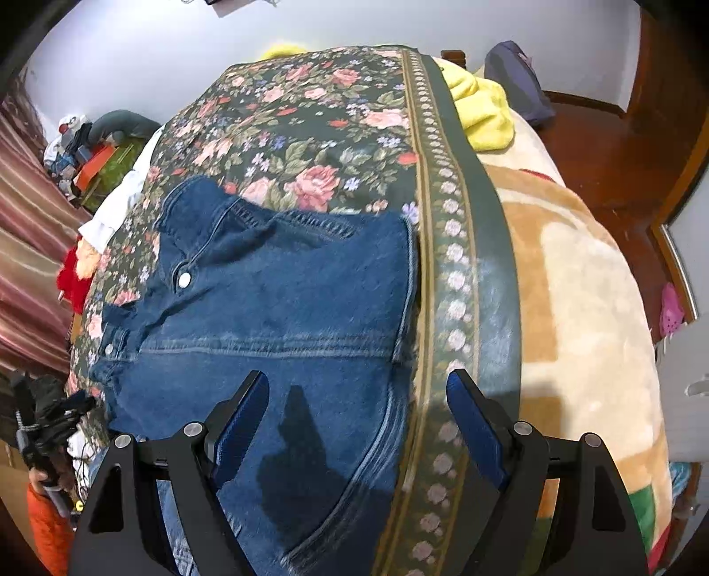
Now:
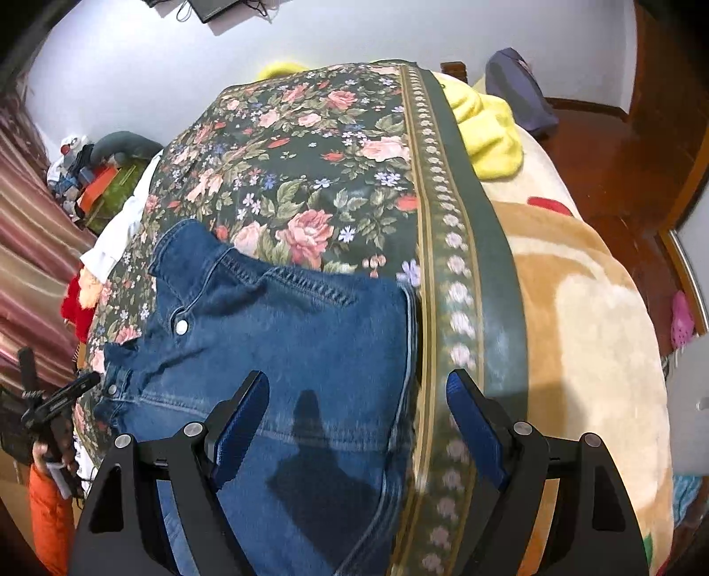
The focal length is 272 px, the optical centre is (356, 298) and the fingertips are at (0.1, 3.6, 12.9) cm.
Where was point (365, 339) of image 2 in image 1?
[372, 260]
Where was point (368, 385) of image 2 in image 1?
[373, 299]
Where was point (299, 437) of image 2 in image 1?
[307, 349]
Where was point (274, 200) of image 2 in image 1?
[283, 158]
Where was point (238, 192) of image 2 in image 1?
[247, 153]
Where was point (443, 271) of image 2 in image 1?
[439, 211]
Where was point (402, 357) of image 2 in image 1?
[404, 276]
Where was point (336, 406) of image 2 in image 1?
[343, 318]
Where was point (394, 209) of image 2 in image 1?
[395, 163]
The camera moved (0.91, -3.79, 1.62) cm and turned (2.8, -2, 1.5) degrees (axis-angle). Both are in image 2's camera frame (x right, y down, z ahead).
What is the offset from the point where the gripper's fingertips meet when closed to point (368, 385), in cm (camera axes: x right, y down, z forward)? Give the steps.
Same point in image 1: (373, 299)
Lens distortion: small
With the camera's turn undone = (373, 299) rotated by (-2.8, 2, -1.5) degrees = (383, 312)
Shift in y = 312 - 385 = -73 px
Pixels from centre = 312 - 298 = 14 px
Depth = (focal length * move down - pixels from centre * move ahead) / shift = (272 * (-3.79) - 14 * 1.62) / (-73) = (-1030.88 - 22.68) / (-73) = -1053.56 / (-73) = 14.4 cm
Right of the camera = (x - centre x) * depth / focal length = (368 - 356) * 14.4 / 272 = 0.6 cm
Down from the camera = (y - centre y) * depth / focal length = (385 - 298) * 14.4 / 272 = 4.6 cm
From the fingertips = (right, down, depth) - fingertips = (0.6, 4.6, 14.4) - (0.1, 3.6, 12.9) = (0.5, 1.0, 1.5) cm
Between the fingers? maybe
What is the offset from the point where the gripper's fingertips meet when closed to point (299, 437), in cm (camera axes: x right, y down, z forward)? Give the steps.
Same point in image 1: (307, 349)
Lens distortion: too large to triangulate
Depth ≈ 13.6 cm
Right of the camera ≈ -3.2 cm
Down from the camera ≈ 7.7 cm
From the fingertips = (right, down, depth) - fingertips = (-3.2, 7.7, 13.6) - (0.1, 3.6, 12.9) = (-3.3, 4.1, 0.7) cm
Between the fingers? no
